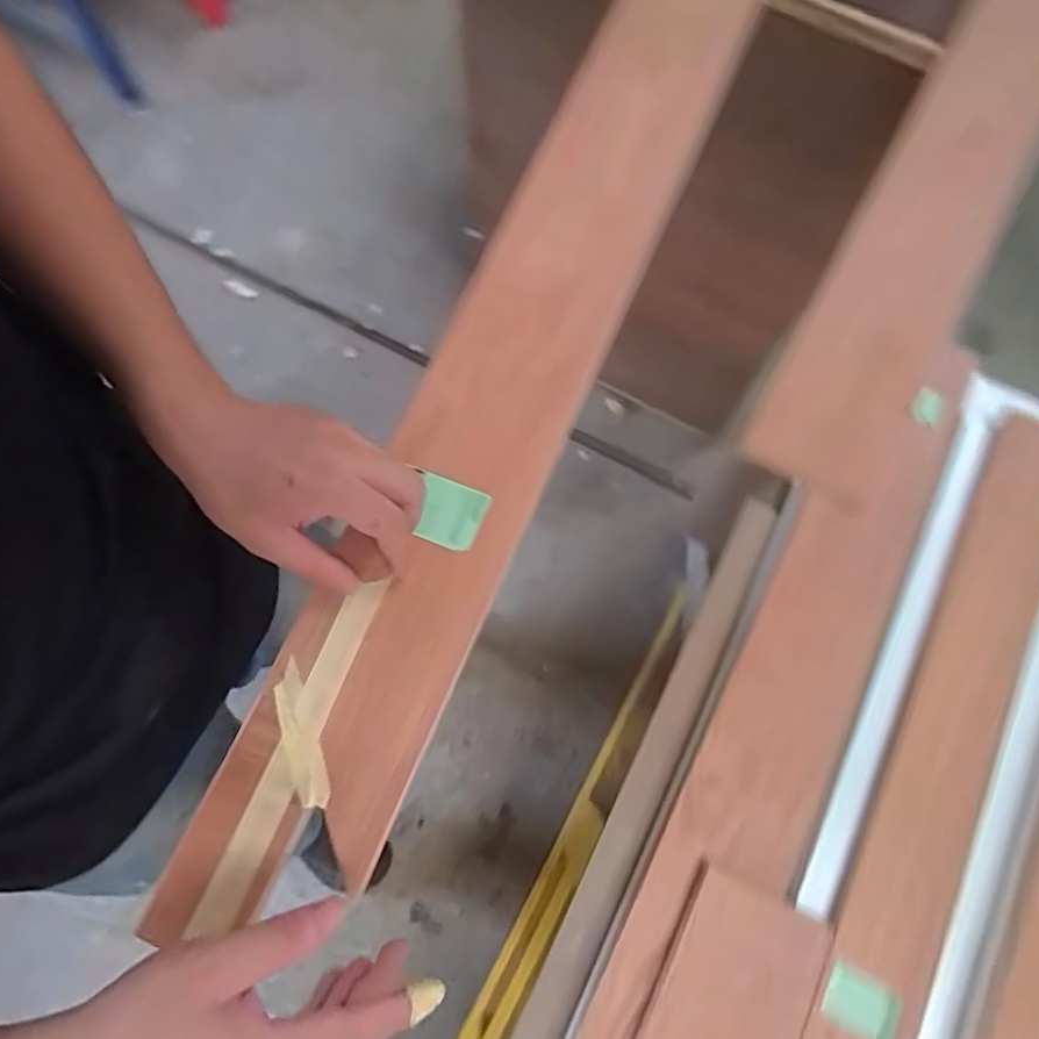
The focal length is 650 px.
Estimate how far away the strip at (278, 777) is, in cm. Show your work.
Edges: (372, 541), (165, 940)
Physical size ~ 25.1 cm
Apparent size = sqrt((372 - 165)**2 + (940 - 541)**2) = 449 px
Depth = focal length * physical size / apparent size = 650 * 25.1 / 449 = 36.3 cm
